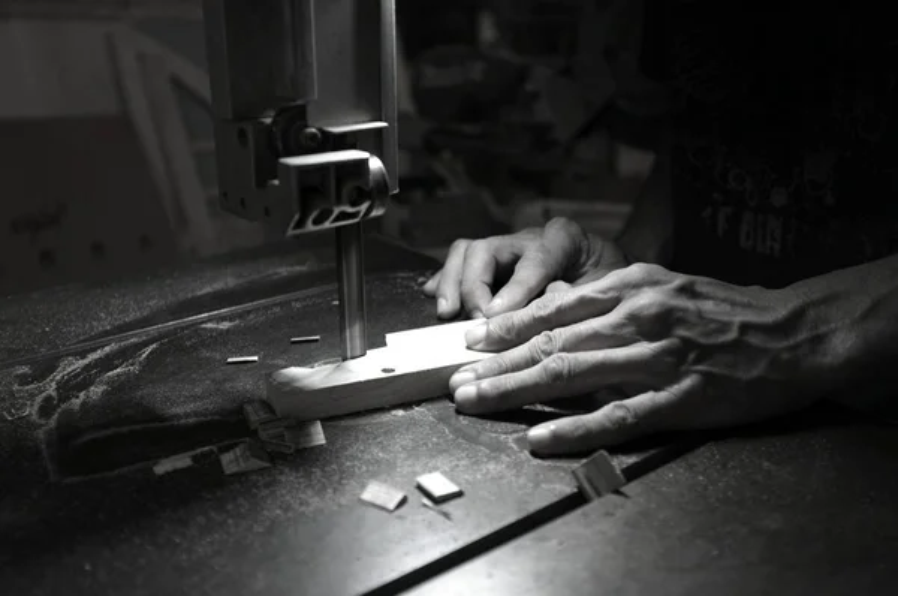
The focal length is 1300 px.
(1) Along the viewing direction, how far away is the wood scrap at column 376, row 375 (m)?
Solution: 0.586
